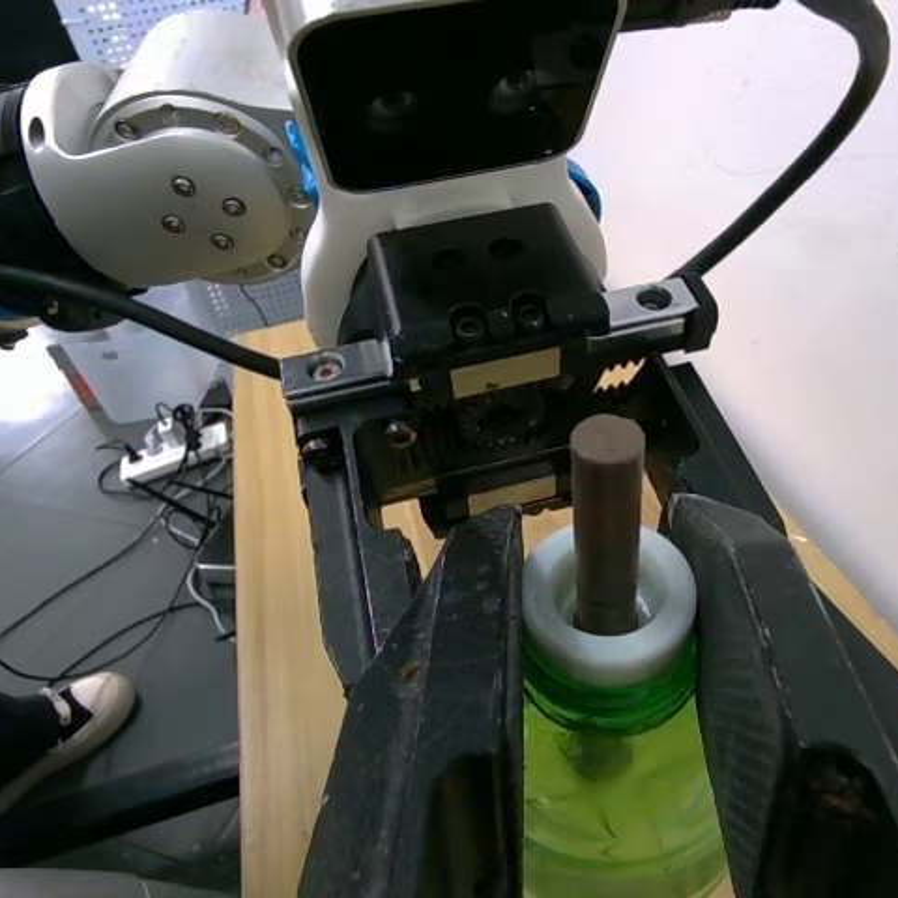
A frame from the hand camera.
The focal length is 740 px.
> Quick question, how long is the brown wick?
Around 25 mm
> From the brown wick, how far is the white collar?
Around 16 mm
> Camera distance of the white collar?
Around 79 mm
